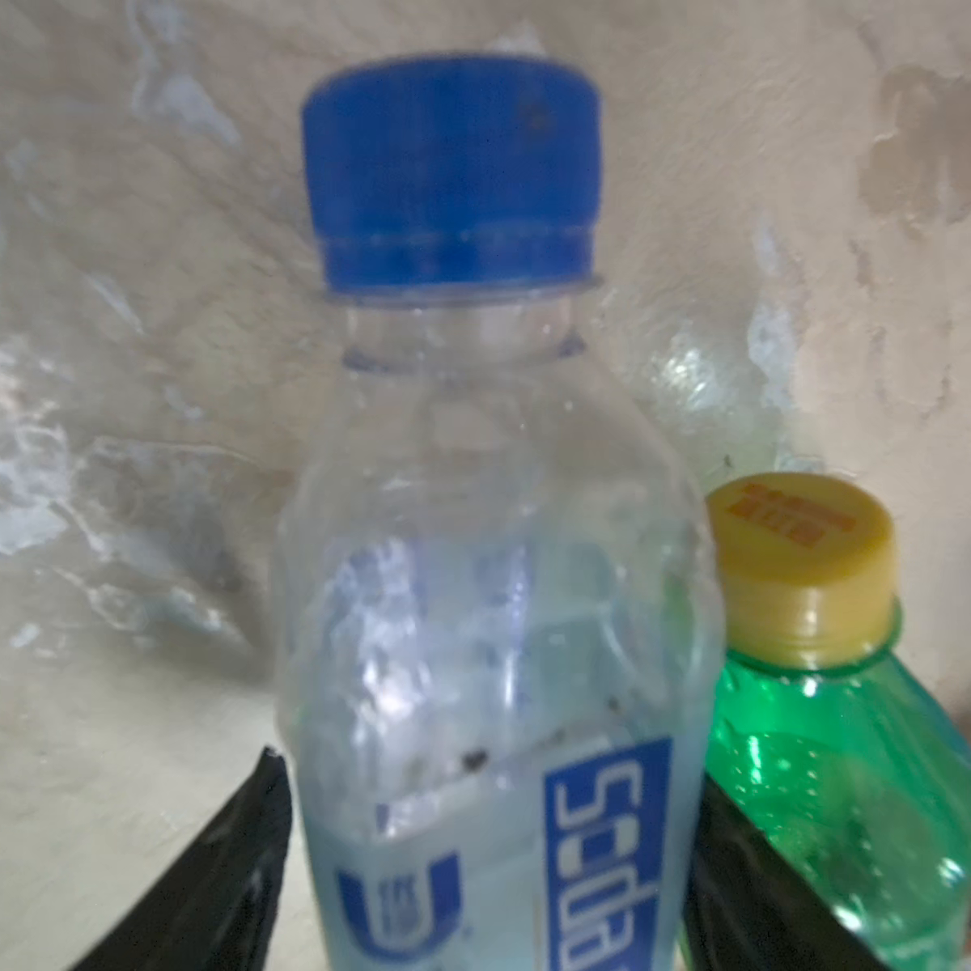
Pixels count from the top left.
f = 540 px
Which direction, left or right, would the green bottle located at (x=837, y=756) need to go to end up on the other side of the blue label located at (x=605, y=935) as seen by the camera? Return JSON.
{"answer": "left"}
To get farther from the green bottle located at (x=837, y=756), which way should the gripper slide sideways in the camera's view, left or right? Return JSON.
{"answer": "left"}
